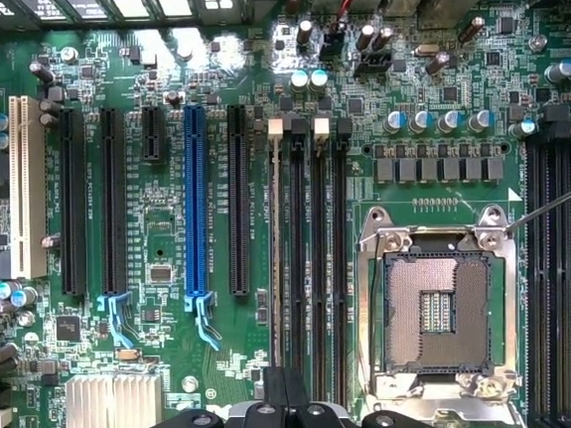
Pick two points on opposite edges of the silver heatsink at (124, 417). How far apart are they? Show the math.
Real size ≈ 4.5 cm
Endpoints: (67, 417), (161, 417)
Apparent size = 161 − 67 = 94 px
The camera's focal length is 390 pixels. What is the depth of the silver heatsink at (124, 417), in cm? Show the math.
Distance from the camera = focal length × real size ÷ apparent size = 390 × 4.5 ÷ 94 = 18.7 cm
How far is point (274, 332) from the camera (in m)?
0.19
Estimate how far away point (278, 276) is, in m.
0.19
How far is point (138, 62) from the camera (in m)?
0.19
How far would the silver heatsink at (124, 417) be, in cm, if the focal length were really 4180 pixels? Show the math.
Distance from the camera = focal length × real size ÷ apparent size = 4180 × 4.5 ÷ 94 = 200.1 cm
